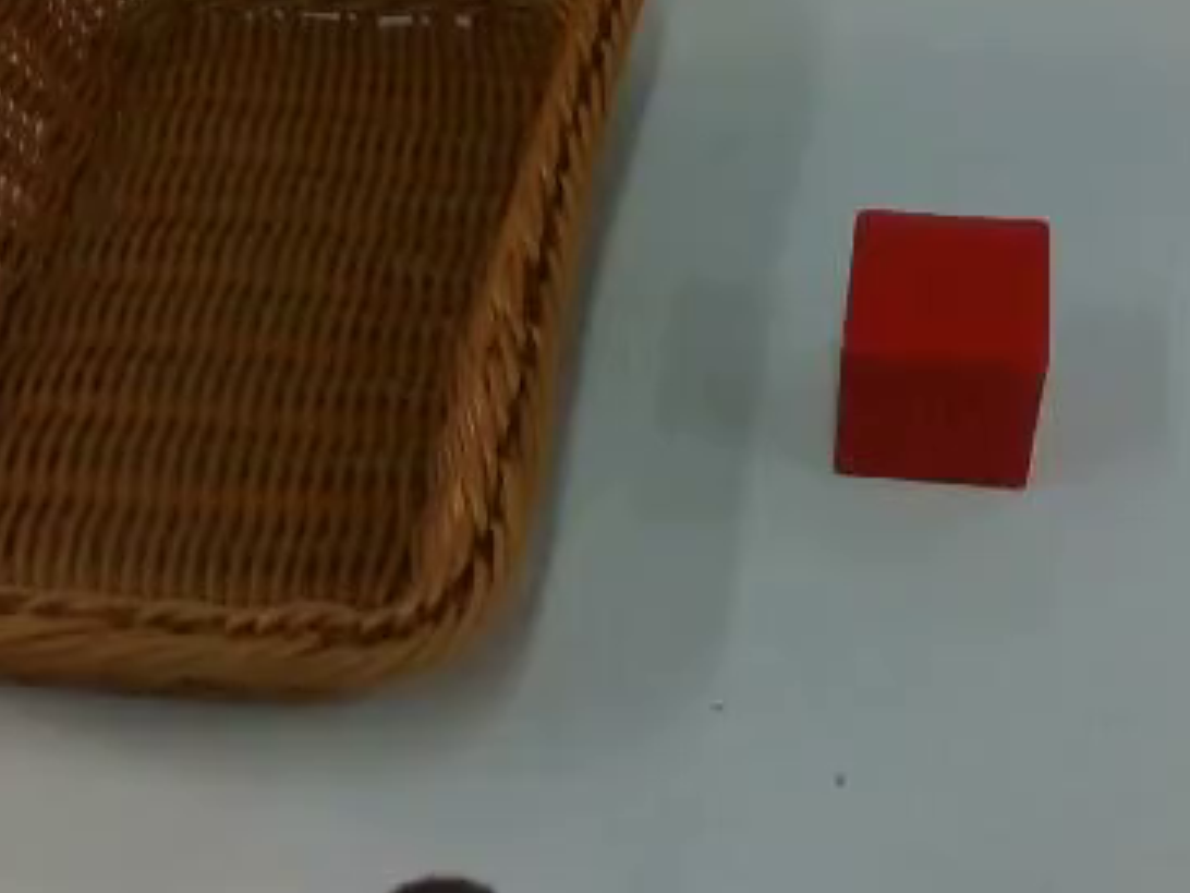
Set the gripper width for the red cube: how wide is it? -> 4.9 centimeters
